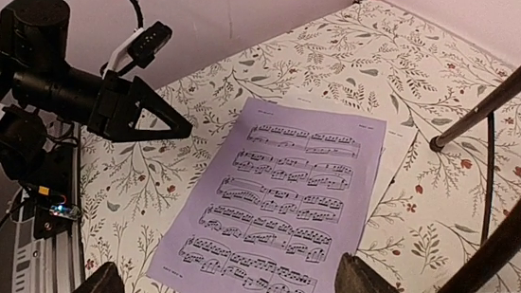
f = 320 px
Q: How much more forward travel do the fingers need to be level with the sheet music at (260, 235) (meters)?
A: 0.183
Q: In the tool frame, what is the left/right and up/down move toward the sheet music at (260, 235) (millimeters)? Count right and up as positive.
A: (36, -175)
